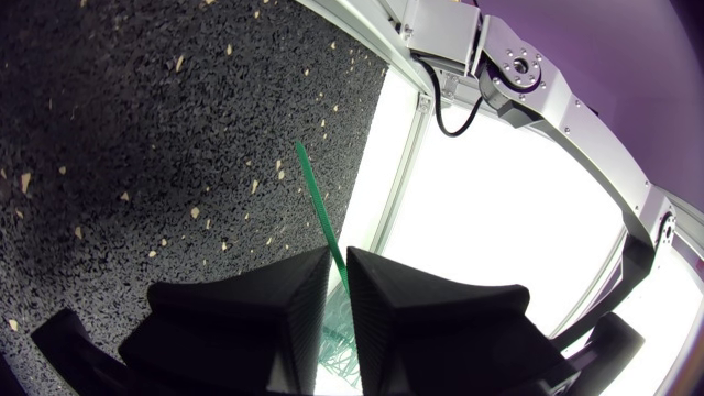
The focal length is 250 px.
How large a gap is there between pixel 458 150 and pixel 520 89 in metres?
0.452

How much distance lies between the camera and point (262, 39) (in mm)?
91

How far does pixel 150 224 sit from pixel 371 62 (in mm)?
202

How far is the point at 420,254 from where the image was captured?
27.01 inches

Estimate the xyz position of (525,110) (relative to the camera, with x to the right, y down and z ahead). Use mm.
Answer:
(148, -61, 155)

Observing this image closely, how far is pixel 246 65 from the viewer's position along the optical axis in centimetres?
9.1

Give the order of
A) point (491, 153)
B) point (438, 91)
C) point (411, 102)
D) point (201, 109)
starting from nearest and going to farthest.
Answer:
point (201, 109)
point (438, 91)
point (411, 102)
point (491, 153)

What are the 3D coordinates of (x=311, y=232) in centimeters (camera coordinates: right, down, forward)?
(-2.7, 4.3, 22.7)

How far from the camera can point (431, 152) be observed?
1.995ft

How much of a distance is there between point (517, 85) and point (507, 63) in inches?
0.75

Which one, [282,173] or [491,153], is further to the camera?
[491,153]

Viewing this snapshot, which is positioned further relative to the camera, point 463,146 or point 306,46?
point 463,146

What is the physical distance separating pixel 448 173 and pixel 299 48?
0.570 m

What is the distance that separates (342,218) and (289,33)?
223 mm

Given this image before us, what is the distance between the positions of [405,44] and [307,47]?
0.105m

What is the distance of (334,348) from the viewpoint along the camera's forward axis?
393 mm

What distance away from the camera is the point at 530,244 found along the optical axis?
0.536m

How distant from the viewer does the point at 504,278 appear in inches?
23.17

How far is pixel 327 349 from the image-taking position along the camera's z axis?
0.403 m

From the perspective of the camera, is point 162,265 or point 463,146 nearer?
point 162,265

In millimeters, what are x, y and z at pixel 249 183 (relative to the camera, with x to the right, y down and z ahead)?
(-48, -1, 124)

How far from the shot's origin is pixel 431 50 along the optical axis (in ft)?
0.580

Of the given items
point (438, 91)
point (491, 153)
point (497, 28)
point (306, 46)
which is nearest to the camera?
point (306, 46)
